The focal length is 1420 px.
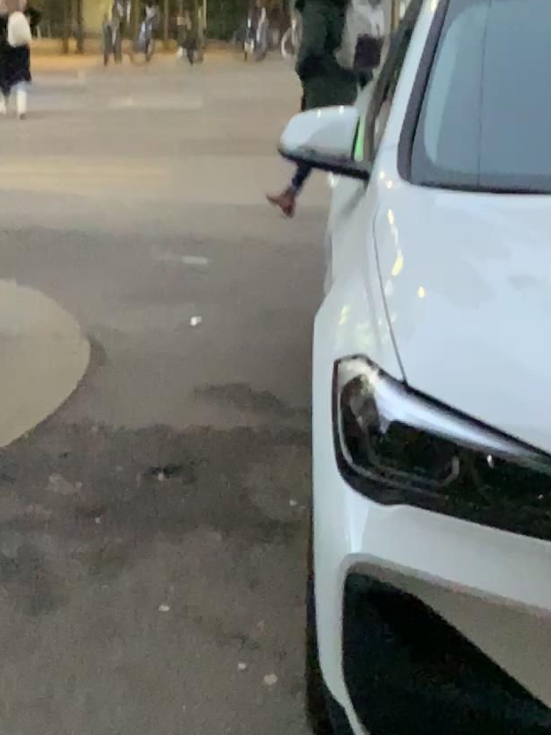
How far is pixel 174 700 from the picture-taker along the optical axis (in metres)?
2.98

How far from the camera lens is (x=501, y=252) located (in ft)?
8.70

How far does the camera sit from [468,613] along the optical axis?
216 cm

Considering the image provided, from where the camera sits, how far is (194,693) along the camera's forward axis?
3.01m

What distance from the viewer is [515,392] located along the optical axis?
2195mm

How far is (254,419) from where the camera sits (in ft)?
15.7

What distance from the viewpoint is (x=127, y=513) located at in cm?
397

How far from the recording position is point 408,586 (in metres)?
2.21

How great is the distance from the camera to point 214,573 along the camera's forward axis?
11.8 ft
